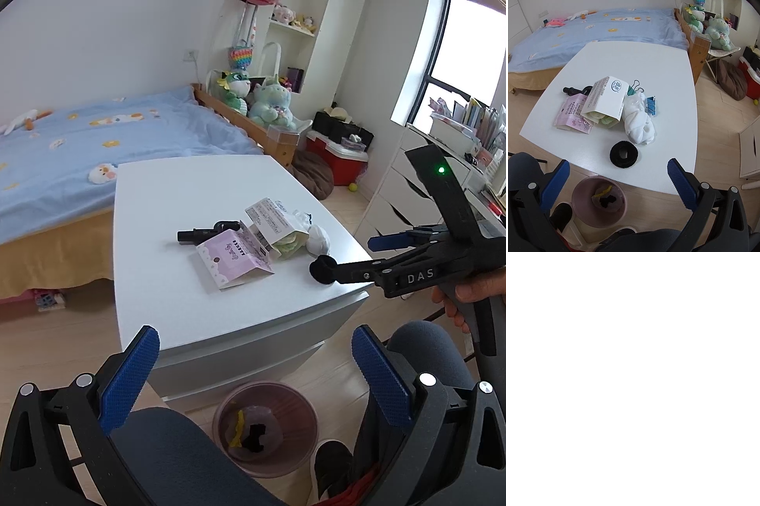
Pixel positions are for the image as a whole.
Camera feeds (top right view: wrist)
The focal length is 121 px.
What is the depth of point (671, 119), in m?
0.182
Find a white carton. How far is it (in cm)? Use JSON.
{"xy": [606, 100], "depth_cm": 15.4}
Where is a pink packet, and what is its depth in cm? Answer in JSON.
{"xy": [573, 114], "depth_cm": 18.4}
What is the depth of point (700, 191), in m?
0.059
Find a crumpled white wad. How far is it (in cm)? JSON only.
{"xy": [639, 119], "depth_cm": 14.9}
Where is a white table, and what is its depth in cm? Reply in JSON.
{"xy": [667, 65], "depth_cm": 24.8}
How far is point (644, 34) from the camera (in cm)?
49.8
